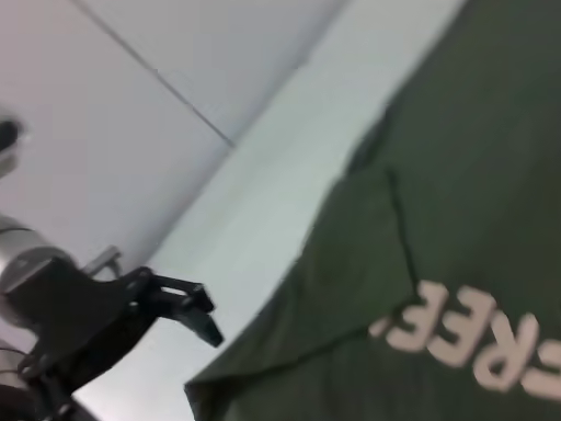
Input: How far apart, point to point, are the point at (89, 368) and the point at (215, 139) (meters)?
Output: Best guess: 0.552 m.
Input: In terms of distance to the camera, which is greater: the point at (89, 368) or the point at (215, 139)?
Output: the point at (215, 139)
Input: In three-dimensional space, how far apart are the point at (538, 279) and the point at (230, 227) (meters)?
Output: Close to 0.444 m.
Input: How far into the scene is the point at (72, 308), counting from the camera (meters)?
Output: 0.485 m from the camera.
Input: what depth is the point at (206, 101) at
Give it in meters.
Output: It's roughly 0.958 m from the lens.
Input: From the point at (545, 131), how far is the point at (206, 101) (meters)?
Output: That's roughly 0.550 m.
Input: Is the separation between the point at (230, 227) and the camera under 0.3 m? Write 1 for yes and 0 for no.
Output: 0
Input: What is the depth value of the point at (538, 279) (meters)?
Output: Close to 0.424 m.
